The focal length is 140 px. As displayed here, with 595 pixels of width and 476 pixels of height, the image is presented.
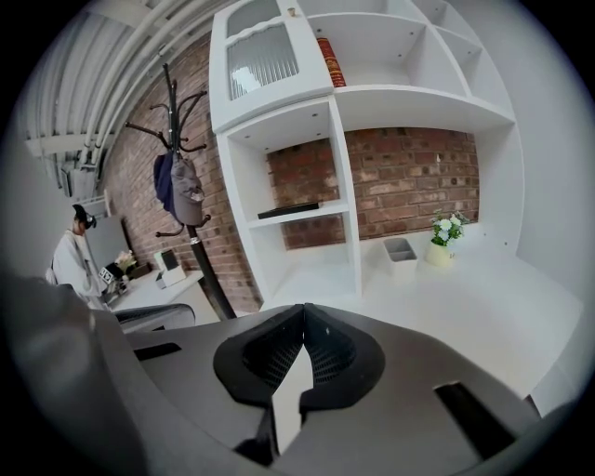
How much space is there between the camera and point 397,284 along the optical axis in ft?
1.167

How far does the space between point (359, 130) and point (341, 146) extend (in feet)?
1.174

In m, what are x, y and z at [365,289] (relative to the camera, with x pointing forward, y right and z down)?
(0.376, 0.184, 0.152)

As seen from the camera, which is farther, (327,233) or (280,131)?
(327,233)

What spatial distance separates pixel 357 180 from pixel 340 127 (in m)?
0.330

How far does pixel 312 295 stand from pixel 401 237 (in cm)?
40.5

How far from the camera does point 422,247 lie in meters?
0.460

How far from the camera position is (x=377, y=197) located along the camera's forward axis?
0.540 meters

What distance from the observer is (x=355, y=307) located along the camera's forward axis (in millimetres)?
325

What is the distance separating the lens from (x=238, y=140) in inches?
12.66

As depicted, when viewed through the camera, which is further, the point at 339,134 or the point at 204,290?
the point at 204,290

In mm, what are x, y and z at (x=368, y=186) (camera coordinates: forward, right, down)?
(534, 273, -213)

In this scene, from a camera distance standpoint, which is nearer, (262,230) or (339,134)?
(339,134)

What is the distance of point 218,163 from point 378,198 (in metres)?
0.787

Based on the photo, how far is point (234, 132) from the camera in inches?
10.79

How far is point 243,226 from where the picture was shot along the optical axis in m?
0.348

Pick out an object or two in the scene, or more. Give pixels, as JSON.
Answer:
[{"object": "red book", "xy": [331, 64]}, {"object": "person", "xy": [75, 256]}]

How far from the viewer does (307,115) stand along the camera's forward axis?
27.4cm
